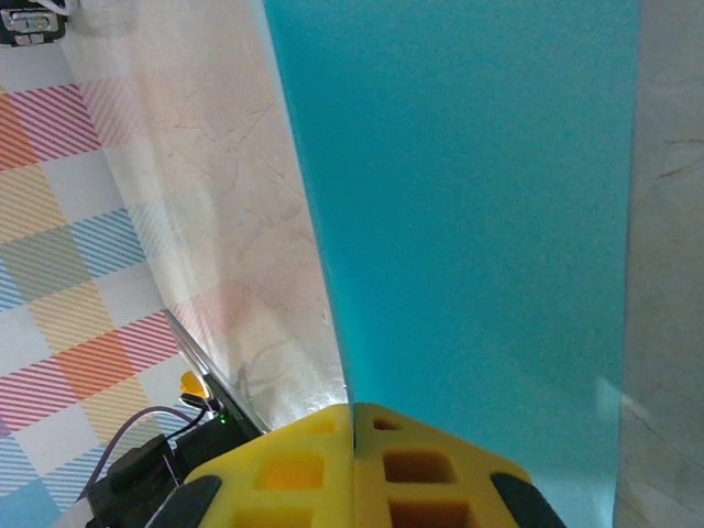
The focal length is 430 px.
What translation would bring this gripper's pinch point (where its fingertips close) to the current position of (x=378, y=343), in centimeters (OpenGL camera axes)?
(1.0, 0.8, -6.0)

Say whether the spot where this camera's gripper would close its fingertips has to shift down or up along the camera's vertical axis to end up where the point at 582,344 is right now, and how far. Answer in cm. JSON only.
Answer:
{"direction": "up", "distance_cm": 1.9}

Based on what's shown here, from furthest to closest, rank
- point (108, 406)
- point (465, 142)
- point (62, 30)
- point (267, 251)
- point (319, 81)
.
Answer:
point (108, 406), point (62, 30), point (267, 251), point (319, 81), point (465, 142)

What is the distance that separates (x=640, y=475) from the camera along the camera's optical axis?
0.282 ft

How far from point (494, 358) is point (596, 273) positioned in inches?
1.48

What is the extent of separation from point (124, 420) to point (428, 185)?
2.507 feet

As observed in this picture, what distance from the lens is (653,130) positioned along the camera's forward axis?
0.204 feet

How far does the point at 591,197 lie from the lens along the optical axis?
0.239ft

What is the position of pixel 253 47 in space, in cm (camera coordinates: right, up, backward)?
(-3.2, 7.5, -14.7)

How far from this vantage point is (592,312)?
0.265ft

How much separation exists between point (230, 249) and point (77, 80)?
41.4 centimetres

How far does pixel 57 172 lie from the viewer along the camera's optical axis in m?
0.579

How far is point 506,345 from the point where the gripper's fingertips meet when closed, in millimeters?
41

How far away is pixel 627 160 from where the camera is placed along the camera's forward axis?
0.066m

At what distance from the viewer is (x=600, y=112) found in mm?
67

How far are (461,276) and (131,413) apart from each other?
2.476ft

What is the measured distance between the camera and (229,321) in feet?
1.093

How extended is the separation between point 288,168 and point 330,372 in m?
0.096

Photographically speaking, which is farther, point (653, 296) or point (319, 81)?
point (319, 81)

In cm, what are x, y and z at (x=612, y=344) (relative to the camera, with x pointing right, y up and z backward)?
(5.0, -1.5, -8.0)

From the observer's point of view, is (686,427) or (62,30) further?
(62,30)

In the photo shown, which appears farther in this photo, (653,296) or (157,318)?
(157,318)

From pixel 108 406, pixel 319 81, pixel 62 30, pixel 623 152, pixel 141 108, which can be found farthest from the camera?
pixel 108 406

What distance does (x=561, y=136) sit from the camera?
0.073 meters

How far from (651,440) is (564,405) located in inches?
0.66

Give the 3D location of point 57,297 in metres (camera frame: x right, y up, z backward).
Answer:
(-0.412, -0.045, -0.610)

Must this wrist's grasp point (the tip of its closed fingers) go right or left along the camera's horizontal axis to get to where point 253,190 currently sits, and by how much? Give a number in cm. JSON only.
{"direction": "left", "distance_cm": 4.3}
